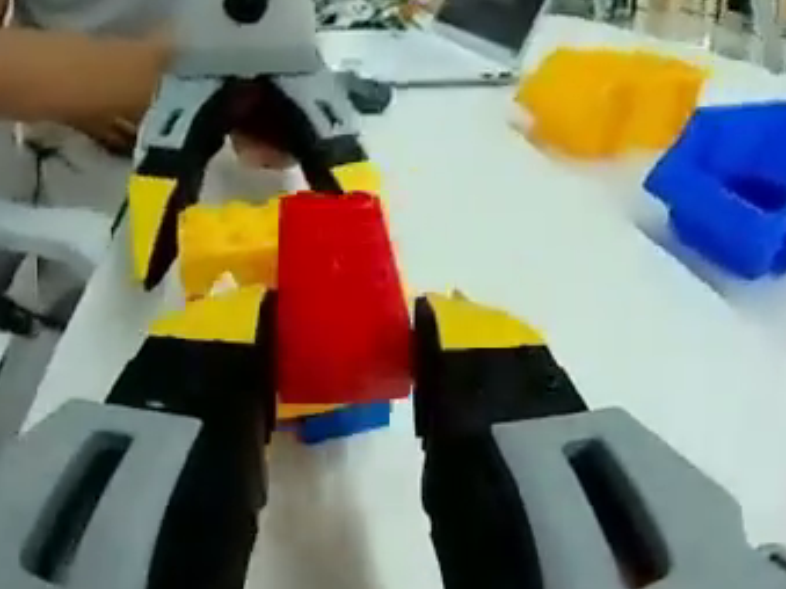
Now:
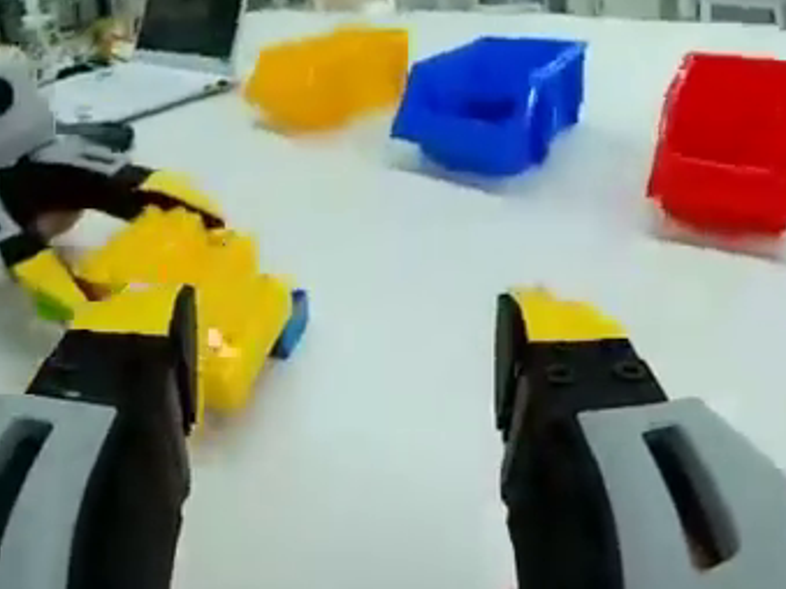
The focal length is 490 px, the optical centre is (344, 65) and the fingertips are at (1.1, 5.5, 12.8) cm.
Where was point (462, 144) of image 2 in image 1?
[712, 222]
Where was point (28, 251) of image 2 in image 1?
[159, 170]
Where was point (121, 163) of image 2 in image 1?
[346, 127]
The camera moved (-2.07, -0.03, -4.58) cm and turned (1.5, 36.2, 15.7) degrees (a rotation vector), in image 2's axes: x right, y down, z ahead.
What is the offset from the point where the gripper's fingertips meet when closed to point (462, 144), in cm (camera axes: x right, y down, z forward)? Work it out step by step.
In image 1: (712, 222)
Lens distortion: too large to triangulate
Estimated depth ≈ 35.6 cm
Right of the camera ≈ 8.9 cm
Down from the camera ≈ 5.9 cm
Offset = (right, down, depth) - fingertips = (8.9, 5.9, 35.6) - (1.1, 5.5, 12.8) = (7.8, 0.4, 22.8) cm
If I closed now, would that point be between the fingertips? no
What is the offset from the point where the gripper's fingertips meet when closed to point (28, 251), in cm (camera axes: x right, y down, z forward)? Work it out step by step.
In image 1: (159, 170)
Lens distortion: too large to triangulate
Estimated depth ≈ 17.2 cm
Right of the camera ≈ -13.9 cm
Down from the camera ≈ 8.2 cm
Offset = (right, down, depth) - fingertips = (-13.9, 8.2, 17.2) - (1.1, 5.5, 12.8) = (-15.0, 2.7, 4.4) cm
If I closed now, would that point be between the fingertips? no
